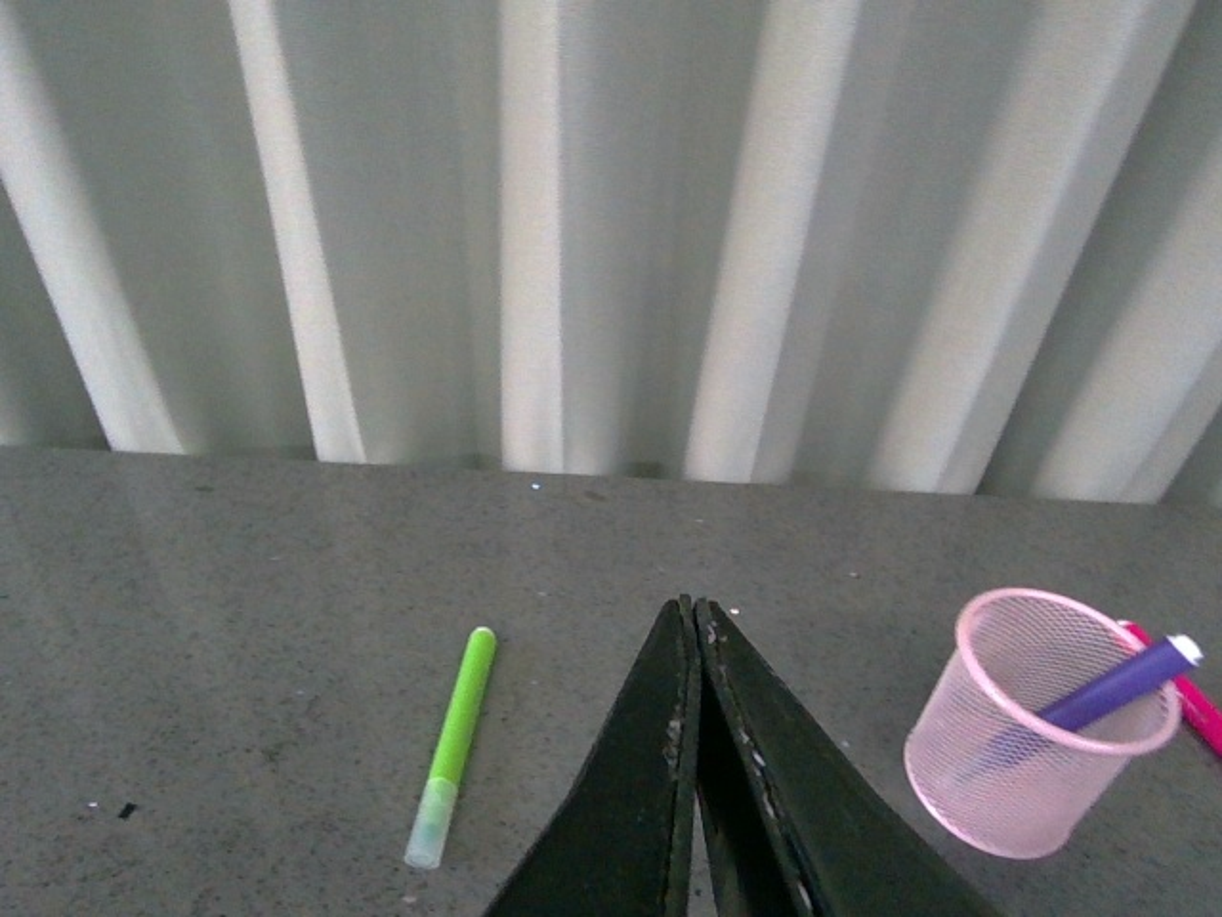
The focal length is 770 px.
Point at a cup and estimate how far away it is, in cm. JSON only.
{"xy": [999, 774], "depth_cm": 33.2}
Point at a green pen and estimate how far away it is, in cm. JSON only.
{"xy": [434, 812], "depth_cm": 34.6}
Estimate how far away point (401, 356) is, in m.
0.562
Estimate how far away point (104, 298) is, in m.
0.506
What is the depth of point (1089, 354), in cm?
58.7
